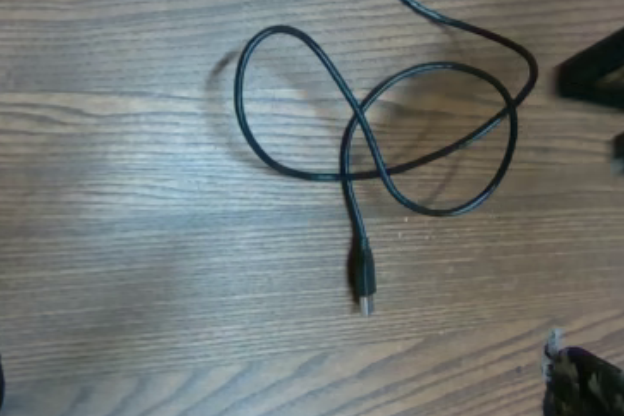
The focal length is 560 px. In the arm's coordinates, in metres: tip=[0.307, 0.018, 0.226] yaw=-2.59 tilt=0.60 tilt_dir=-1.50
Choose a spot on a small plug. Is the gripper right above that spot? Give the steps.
Small plug: pixel (361, 263)
Spot straight below the gripper: (157, 254)
Gap right in the image ~ 0.126 m
Gap up in the image ~ -0.008 m
Image right, in the arm's axes = (cos(yaw), sin(yaw)) = (cos(-2.59), sin(-2.59)) = (-0.852, -0.524)
Image up, in the arm's axes = (-sin(yaw), cos(yaw)) = (0.524, -0.852)
Move = gap right * image right + gap up * image up = 0.126 * (-0.852, -0.524) + (-0.008) * (0.524, -0.852) = (-0.112, -0.059) m
Target = tip + move = (0.307, 0.018) + (-0.112, -0.059) = (0.195, -0.041) m
Length of the move = sqrt((-0.112)**2 + (-0.059)**2) = 0.127 m
Lined up (within 0.02 m)? 0.127 >= 0.02, so no
